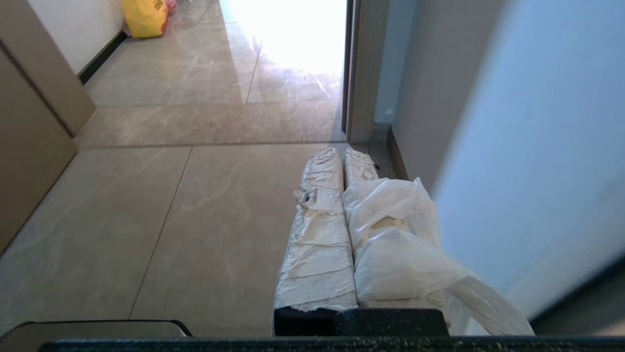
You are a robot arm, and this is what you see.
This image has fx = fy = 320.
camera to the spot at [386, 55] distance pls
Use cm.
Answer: 89.2 centimeters
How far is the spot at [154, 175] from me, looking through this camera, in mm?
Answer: 1033 millimeters
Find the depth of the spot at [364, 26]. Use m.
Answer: 0.825 meters
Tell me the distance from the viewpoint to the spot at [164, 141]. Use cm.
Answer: 115.1 centimeters
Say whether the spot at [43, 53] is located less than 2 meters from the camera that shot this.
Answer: Yes
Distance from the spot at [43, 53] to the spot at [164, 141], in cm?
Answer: 45.9 centimeters
